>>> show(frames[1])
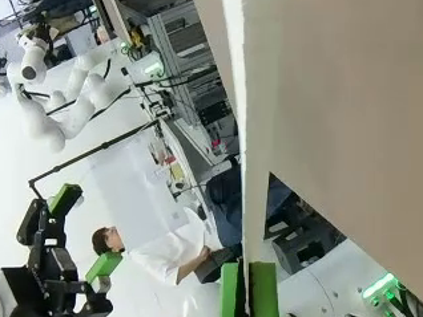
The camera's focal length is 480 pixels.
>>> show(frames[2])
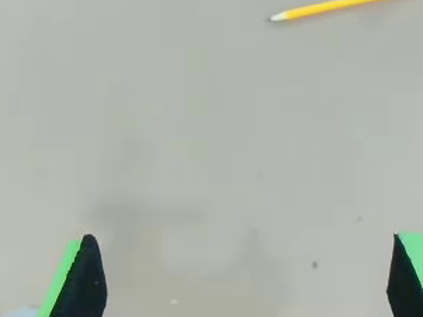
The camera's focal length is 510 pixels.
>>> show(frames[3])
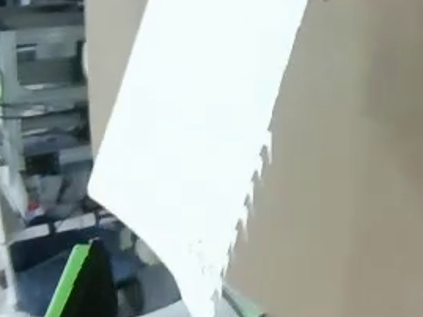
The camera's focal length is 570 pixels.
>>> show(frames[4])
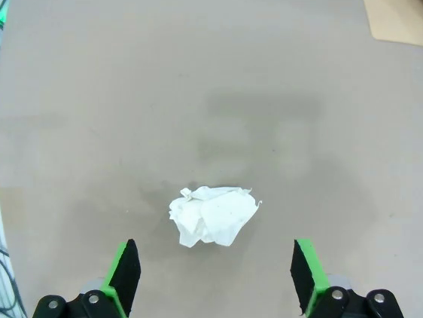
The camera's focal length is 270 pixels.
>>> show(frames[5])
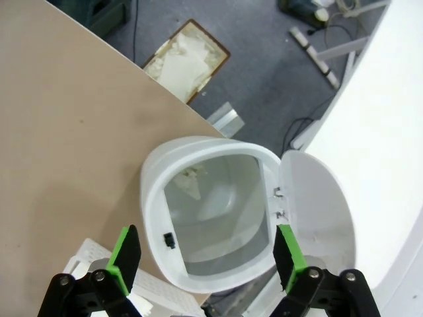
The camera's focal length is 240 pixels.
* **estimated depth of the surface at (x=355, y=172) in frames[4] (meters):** 0.18
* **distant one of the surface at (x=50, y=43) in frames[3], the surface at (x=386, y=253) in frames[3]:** surface at (x=50, y=43) in frames[3]
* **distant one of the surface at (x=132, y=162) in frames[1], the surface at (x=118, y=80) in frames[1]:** surface at (x=132, y=162) in frames[1]
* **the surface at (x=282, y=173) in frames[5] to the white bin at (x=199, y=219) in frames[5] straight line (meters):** 0.18
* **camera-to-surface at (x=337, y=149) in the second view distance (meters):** 0.41
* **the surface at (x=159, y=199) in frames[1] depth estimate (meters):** 3.00
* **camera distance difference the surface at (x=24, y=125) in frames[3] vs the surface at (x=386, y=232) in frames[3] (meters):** 1.94
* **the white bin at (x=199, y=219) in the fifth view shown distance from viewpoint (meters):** 0.33
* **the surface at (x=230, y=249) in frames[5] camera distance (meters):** 0.26
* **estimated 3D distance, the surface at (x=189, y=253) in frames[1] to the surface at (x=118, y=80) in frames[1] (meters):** 1.25
